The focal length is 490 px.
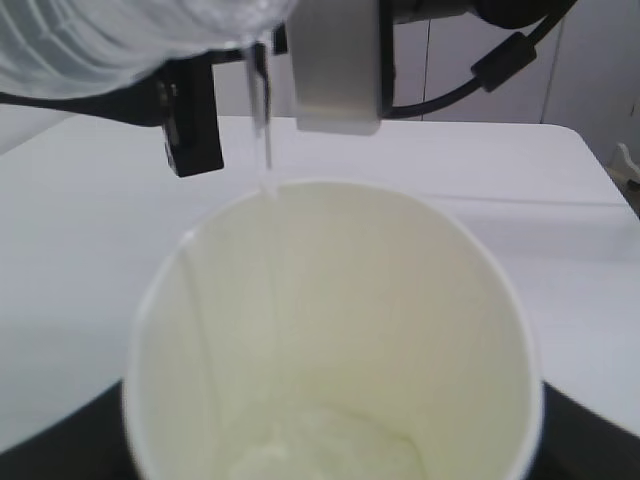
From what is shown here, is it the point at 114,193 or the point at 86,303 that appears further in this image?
the point at 114,193

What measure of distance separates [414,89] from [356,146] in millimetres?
1012

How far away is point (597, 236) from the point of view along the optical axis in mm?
361

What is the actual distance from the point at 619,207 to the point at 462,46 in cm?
110.0

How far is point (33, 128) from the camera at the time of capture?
583 mm

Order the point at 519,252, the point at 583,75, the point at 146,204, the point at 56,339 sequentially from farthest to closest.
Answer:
1. the point at 583,75
2. the point at 146,204
3. the point at 519,252
4. the point at 56,339

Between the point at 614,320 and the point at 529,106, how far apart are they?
1.37 m

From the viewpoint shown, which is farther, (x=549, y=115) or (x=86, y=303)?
(x=549, y=115)

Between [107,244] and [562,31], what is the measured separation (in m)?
1.44

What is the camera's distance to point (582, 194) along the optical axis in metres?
0.42

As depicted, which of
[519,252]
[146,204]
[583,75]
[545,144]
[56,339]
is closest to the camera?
[56,339]

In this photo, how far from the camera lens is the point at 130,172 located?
18.83 inches

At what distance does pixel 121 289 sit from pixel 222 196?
0.13 m

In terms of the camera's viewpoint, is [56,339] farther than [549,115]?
No

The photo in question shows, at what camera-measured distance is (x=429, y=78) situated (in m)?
1.43

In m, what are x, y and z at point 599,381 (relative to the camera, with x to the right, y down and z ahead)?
(0.140, 0.079, 0.248)

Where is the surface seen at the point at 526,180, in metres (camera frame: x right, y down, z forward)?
(0.185, -0.039, 0.443)

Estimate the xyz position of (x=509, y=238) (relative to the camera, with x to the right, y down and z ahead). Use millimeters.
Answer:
(138, 11, 361)

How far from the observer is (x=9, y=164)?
50.0 cm

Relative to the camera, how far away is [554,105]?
60.21 inches

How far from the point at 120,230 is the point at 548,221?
332 millimetres

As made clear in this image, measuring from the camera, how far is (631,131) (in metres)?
1.65

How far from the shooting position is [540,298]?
0.997 ft
